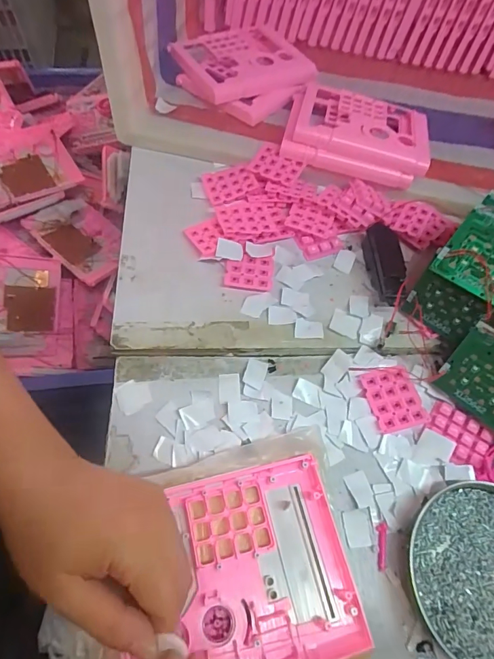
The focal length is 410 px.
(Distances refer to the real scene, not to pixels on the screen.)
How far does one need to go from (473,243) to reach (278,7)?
1.635ft

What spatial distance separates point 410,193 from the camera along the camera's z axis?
50.4 cm

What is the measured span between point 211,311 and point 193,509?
0.607 feet

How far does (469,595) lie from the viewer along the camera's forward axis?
325 millimetres

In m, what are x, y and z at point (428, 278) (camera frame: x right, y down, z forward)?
(0.179, -0.050, 0.407)

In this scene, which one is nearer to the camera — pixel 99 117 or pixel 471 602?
pixel 471 602

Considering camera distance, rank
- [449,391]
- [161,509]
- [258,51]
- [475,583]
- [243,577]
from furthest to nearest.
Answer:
[258,51]
[449,391]
[475,583]
[243,577]
[161,509]

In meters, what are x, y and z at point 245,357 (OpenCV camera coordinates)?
(-0.002, 0.027, 0.413)

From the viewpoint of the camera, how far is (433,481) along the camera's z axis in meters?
0.368

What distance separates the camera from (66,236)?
737mm

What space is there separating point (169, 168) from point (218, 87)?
11.9cm

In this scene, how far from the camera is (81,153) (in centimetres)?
83.6

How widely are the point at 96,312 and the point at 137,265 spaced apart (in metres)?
0.316

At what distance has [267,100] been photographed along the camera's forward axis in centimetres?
54.3

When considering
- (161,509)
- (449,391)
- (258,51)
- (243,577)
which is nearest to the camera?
(161,509)

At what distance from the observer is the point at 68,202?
0.751 metres

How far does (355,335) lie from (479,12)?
1.688 ft

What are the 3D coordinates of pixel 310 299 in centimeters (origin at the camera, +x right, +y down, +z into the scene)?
(6.7, -3.1, 43.8)

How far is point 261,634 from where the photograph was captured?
0.283m

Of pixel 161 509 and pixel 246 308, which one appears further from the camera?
pixel 246 308

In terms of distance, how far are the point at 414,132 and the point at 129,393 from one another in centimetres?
45.6

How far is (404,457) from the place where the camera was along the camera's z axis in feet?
1.235
